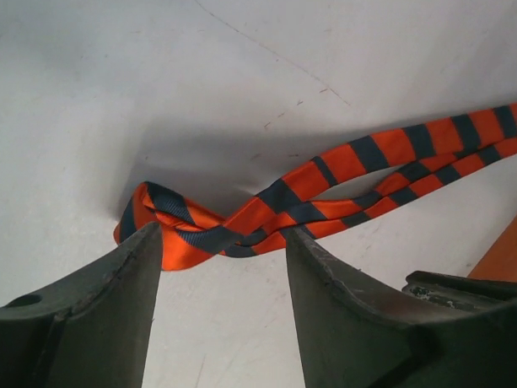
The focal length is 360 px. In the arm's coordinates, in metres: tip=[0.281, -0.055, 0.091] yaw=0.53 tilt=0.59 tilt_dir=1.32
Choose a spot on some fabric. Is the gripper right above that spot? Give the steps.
Fabric: at (442, 148)
Spot straight below the gripper: (163, 163)
Error right in the picture ≈ 0.247 m
Error up in the picture ≈ -0.028 m (as if seen from straight overhead; perspective puts the point's pixel above the landing spot)
Picture right, in the arm's axes = (cos(yaw), sin(yaw)) = (cos(0.53), sin(0.53)) = (0.863, 0.506)
Picture up, in the arm's axes = (-sin(yaw), cos(yaw)) = (-0.506, 0.863)
Move = error right × picture right + error up × picture up = 0.247 × (0.863, 0.506) + (-0.028) × (-0.506, 0.863) = (0.227, 0.101) m
Target = tip + move = (0.281, -0.055) + (0.227, 0.101) = (0.508, 0.046) m
Length of the move = √(0.227² + 0.101²) = 0.248 m
Lined up (within 0.02 m)? 0.248 ≥ 0.02, so no
